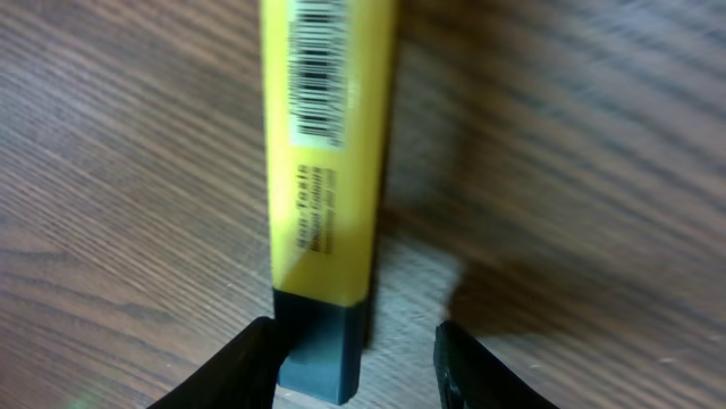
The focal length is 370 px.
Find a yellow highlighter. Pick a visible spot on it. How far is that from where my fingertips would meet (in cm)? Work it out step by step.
Where the fingertips would meet: at (359, 338), depth ~ 9.5 cm
Yellow highlighter: at (326, 35), depth ~ 6.8 cm
Ahead = object depth - fingertip depth = 6.8 - 9.5 = -2.7 cm
Right of the fingertips ~ -0.6 cm
Down from the fingertips ~ -6.6 cm
Distance = sqrt(ahead**2 + right**2 + down**2) = sqrt((-2.7)**2 + (-0.6)**2 + (-6.6)**2) = 7.2 cm
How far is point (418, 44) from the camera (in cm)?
7.7
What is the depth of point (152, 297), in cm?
13.3
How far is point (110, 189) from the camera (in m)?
0.119
